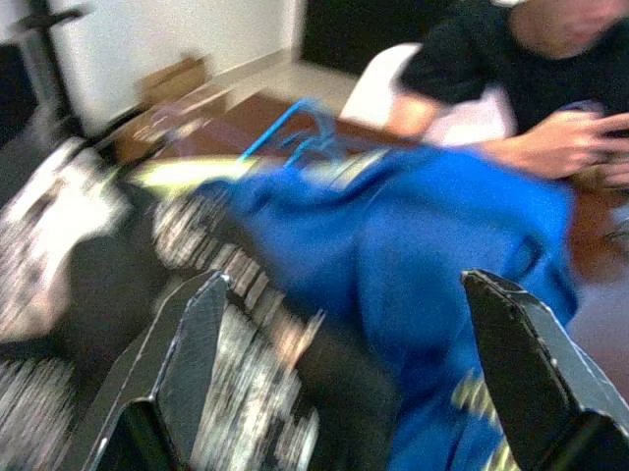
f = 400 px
**Let me know the depth of the spot at pixel (316, 412). Report lengths in cm.**
14.9 cm

**Compare the spot at pixel (559, 250) with the spot at pixel (265, 228): which one is closer to the camera?**
The spot at pixel (559, 250)

**The spot at pixel (559, 250) from the spot at pixel (265, 228), distance (cm)?**
13.9 cm

**The spot at pixel (397, 284) from the spot at pixel (502, 380), distance (cm)?**
8.4 cm

**How far is the spot at pixel (153, 223) from me, looking through this camera (cm)?**
19.3 cm

**Which is closer: the spot at pixel (397, 284), the spot at pixel (502, 380)?**
The spot at pixel (502, 380)

